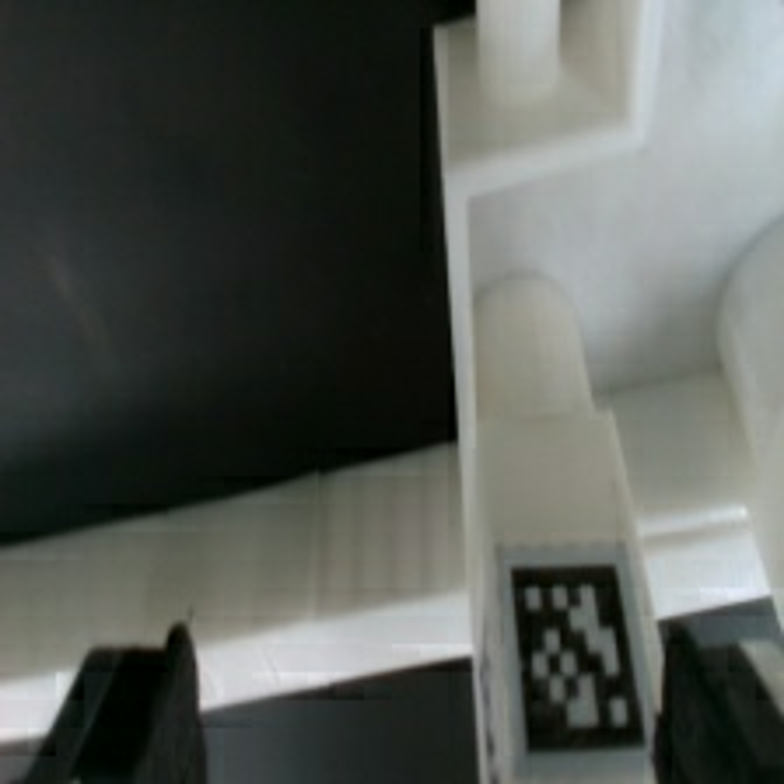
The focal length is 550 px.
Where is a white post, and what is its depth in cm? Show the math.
Location: (519, 40)
Endpoints: (481, 52), (558, 52)
Apparent size = 558 - 481 = 77 px
Real size ~ 1.4 cm
Distance = focal length * real size / apparent size = 550 * 1.4 / 77 = 10.0 cm
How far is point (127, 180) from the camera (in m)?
0.131
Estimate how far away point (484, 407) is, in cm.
13.1
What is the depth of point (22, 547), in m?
0.188
